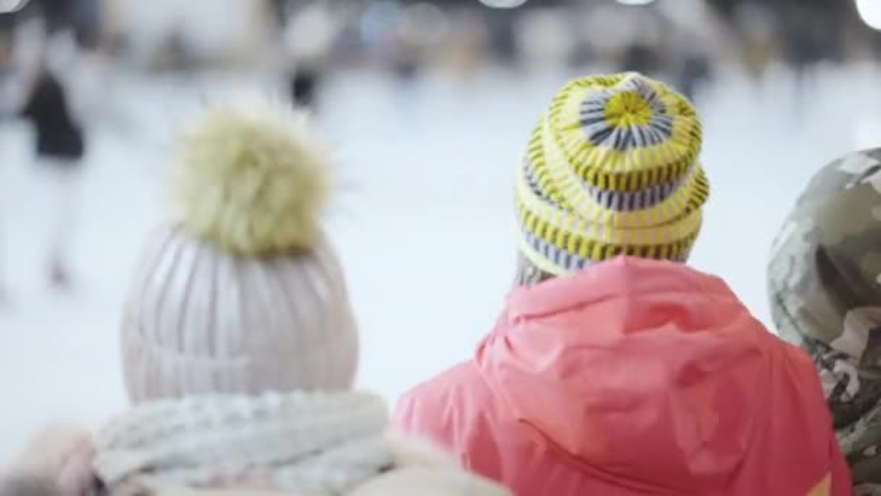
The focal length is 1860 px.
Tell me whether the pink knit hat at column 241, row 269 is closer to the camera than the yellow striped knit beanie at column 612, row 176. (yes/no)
Yes
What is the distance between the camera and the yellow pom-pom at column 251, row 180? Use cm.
164.6 cm
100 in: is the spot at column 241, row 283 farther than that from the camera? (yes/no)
No
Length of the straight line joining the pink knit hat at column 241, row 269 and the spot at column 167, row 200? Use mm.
100 mm
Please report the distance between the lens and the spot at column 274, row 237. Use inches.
64.3 in
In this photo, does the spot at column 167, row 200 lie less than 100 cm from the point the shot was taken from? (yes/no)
No
